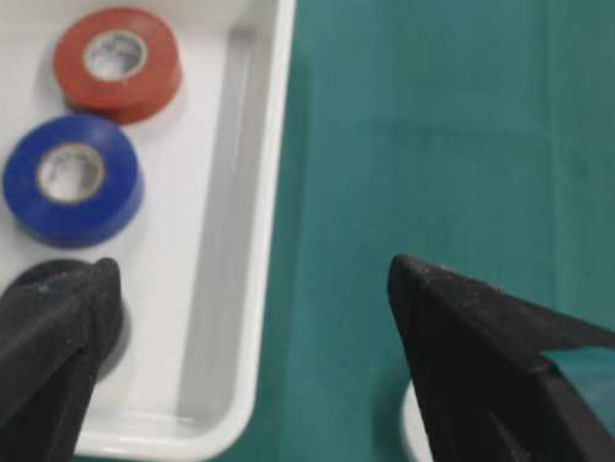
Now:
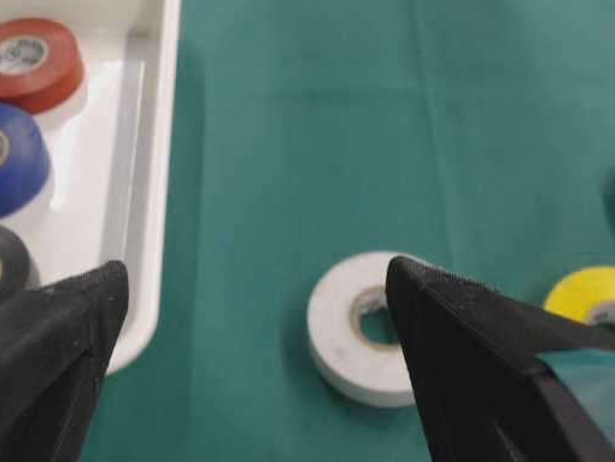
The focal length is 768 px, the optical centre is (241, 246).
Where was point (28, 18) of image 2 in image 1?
[126, 9]
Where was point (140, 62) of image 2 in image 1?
[243, 68]
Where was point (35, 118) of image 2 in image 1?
[131, 133]
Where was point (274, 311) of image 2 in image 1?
[368, 385]
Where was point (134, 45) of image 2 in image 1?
[237, 47]
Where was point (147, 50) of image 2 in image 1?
[251, 54]
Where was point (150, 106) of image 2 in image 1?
[254, 136]
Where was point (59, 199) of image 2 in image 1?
[152, 229]
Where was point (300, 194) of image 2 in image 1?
[405, 251]
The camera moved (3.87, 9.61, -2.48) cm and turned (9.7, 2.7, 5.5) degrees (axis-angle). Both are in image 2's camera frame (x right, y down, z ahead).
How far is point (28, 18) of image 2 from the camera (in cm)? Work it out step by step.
Same point in image 1: (126, 9)
Lens distortion: small
With the camera's turn undone = (126, 9) rotated by (-9.7, -2.7, -5.5) degrees = (78, 157)
Parallax in y = 157 − 18 = 139 px
Pixels from centre = 157 − 246 = -89 px
Depth = (focal length × move down − pixels from centre × move ahead) ÷ parallax = (768 × 9.61 − (-89) × (-2.48)) ÷ 139 = (7380.48 − 220.72) ÷ 139 = 7159.76 ÷ 139 = 51.5 cm
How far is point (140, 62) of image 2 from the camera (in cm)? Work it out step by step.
Same point in image 1: (243, 68)
Lens distortion: small
With the camera's turn undone = (243, 68) rotated by (-9.7, -2.7, -5.5) degrees = (197, 203)
Parallax in y = 203 − 62 = 141 px
Pixels from centre = 203 − 246 = -43 px
Depth = (focal length × move down − pixels from centre × move ahead) ÷ parallax = (768 × 9.61 − (-43) × (-2.48)) ÷ 141 = (7380.48 − 106.64) ÷ 141 = 7273.84 ÷ 141 = 51.6 cm
